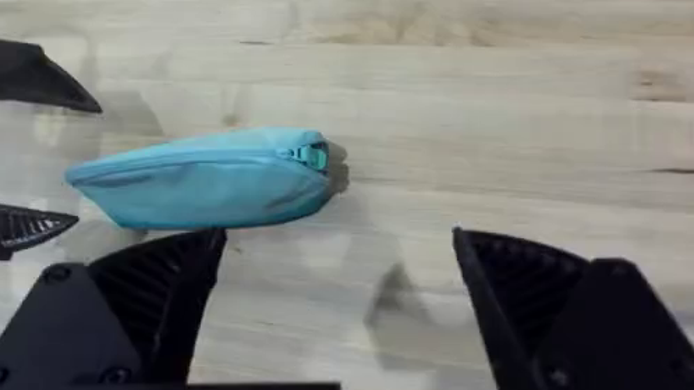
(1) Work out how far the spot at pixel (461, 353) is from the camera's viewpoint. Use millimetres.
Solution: ~424 mm
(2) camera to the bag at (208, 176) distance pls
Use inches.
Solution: ~16.4 in
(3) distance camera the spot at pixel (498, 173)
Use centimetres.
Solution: ~44.5 cm
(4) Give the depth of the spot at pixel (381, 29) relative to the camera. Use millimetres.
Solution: ~494 mm
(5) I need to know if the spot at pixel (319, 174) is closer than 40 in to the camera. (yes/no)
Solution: yes
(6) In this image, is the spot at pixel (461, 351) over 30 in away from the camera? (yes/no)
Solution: no
